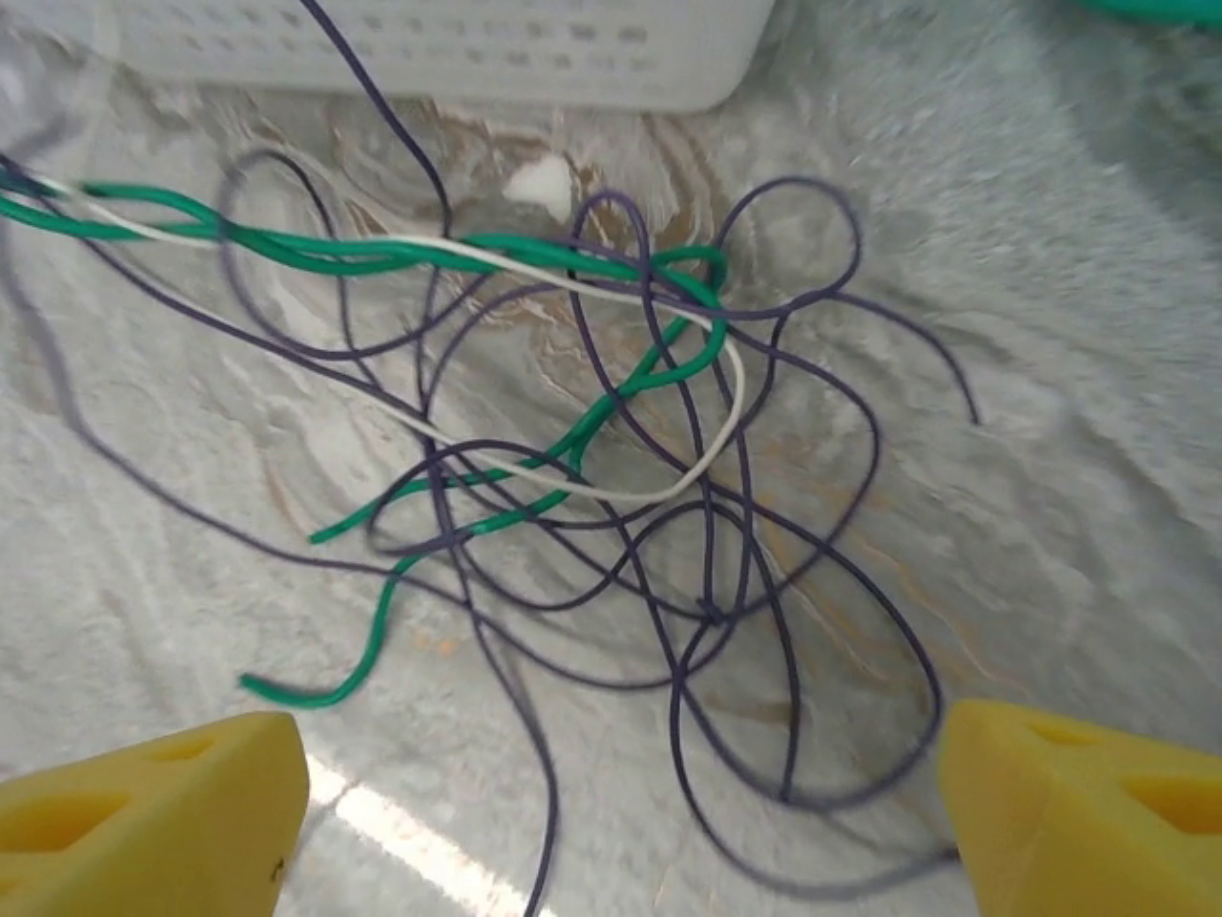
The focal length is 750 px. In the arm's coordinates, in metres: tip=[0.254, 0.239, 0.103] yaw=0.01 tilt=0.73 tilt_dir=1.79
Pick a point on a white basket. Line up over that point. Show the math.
White basket: pixel (663, 56)
Where the gripper would land: (689, 705)
Offset right in the picture ≈ 0.005 m (measured parallel to the ground, though from here the point appears left of the landing spot)
Offset up in the picture ≈ 0.139 m
Picture right, in the arm's axes = (cos(yaw), sin(yaw)) = (cos(0.01), sin(0.01)) = (1.000, 0.010)
Picture up, in the arm's axes = (-sin(yaw), cos(yaw)) = (-0.010, 1.000)
Move = offset right · picture right + offset up · picture up = 0.005 · (1.000, 0.010) + 0.139 · (-0.010, 1.000) = (0.004, 0.139) m
Goal = tip + move = (0.254, 0.239) + (0.004, 0.139) = (0.258, 0.378) m
Length of the move = √(0.004² + 0.139²) = 0.139 m
Lined up before the move (within 0.02 m)? 0.139 ≥ 0.02, so no
